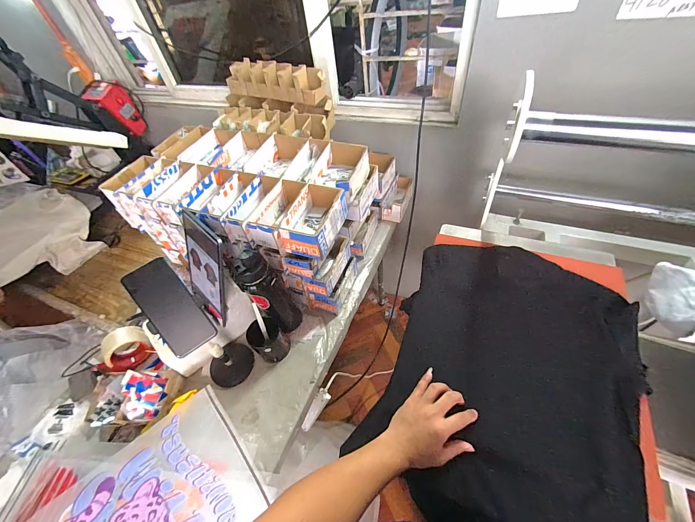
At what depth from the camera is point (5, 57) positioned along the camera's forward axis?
3.391 feet

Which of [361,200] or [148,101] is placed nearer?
[361,200]

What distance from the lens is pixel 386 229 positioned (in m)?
1.010

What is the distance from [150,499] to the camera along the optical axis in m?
0.523

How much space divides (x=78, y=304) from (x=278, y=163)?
82.3 centimetres

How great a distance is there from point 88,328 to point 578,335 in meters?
1.397

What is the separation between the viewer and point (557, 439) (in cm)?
48.1

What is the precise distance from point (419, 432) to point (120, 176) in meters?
0.963

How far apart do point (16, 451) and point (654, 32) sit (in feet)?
5.515

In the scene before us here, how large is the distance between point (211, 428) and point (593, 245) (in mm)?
1127

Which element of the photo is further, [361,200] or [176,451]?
[361,200]

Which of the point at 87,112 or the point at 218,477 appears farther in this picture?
the point at 87,112

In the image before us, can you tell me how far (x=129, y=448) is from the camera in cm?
60.5

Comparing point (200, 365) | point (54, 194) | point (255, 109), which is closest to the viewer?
point (200, 365)

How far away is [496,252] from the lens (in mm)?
691

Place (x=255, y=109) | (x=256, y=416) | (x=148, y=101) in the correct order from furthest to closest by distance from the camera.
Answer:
(x=148, y=101), (x=255, y=109), (x=256, y=416)

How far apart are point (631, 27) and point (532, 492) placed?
915 millimetres

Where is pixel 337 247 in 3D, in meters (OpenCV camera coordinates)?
(-0.027, -0.037, 0.794)

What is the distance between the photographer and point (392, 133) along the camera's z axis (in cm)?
101.5

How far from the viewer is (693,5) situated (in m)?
0.569

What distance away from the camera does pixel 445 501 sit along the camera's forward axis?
497mm

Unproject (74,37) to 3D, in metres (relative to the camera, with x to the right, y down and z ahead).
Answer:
(-1.141, -0.934, 1.239)

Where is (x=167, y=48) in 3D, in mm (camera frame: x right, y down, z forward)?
(-713, -841, 1175)
